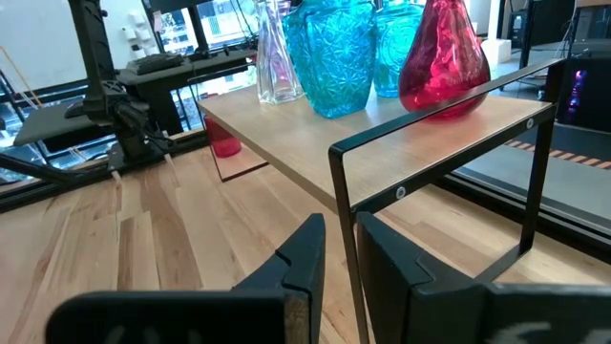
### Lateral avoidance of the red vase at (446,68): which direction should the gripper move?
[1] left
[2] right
1

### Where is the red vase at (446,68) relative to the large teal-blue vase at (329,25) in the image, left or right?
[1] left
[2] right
2

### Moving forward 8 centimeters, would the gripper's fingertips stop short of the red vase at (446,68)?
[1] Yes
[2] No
1

